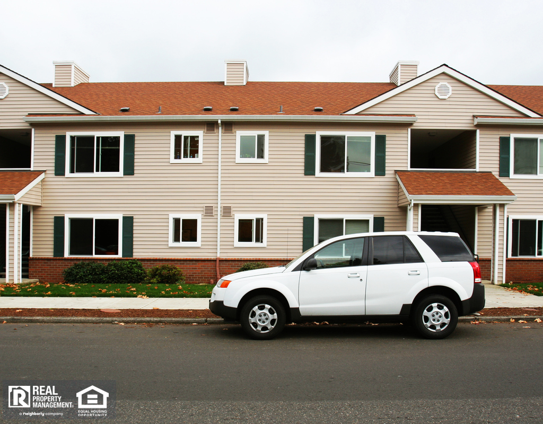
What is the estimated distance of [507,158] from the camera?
49.7ft

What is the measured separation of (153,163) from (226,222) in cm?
333

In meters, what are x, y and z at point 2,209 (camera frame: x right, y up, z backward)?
(-10.21, 0.11, -16.41)

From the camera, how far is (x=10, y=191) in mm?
13906

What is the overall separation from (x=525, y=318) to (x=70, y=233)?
45.5ft

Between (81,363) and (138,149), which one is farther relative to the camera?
(138,149)

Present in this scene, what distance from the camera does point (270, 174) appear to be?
15.1m

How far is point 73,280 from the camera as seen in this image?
14000 millimetres

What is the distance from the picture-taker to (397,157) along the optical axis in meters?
15.1

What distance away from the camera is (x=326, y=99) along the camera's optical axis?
56.6 ft

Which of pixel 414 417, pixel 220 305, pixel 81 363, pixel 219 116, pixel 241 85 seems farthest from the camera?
pixel 241 85

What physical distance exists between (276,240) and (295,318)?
25.8 ft

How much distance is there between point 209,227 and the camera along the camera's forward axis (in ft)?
49.3

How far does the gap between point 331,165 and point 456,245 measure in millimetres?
8054

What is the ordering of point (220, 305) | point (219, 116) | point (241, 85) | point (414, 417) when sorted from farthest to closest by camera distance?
1. point (241, 85)
2. point (219, 116)
3. point (220, 305)
4. point (414, 417)

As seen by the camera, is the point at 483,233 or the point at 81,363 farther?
the point at 483,233

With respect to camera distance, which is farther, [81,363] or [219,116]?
[219,116]

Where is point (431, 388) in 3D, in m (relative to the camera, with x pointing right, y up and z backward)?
(1.77, -1.96, -4.79)

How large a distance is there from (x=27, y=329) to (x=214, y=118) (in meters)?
9.13

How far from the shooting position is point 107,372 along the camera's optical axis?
5.39 meters

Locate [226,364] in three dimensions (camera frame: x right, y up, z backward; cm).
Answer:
(-60, -203, -573)

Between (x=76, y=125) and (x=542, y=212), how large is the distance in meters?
16.7

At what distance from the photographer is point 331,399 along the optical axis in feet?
14.7
